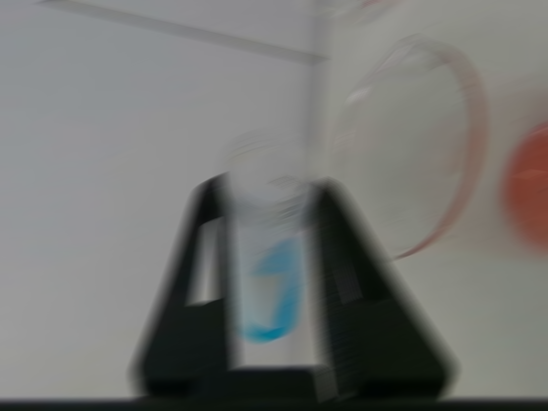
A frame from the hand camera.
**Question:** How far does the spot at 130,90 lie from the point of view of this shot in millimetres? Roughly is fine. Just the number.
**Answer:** 379

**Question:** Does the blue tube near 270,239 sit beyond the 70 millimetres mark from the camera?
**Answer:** Yes

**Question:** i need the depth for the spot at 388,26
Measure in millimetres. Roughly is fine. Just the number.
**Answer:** 350

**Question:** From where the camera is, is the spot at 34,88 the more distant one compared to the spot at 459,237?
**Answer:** Yes

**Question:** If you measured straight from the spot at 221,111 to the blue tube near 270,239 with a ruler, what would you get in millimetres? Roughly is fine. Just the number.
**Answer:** 323

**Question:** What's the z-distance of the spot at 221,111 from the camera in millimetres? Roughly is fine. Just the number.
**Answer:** 415

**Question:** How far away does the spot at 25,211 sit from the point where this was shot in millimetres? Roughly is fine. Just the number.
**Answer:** 336

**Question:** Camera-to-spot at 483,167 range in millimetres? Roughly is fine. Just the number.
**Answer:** 242

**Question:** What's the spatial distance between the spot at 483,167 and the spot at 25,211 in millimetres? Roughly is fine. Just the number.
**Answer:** 385

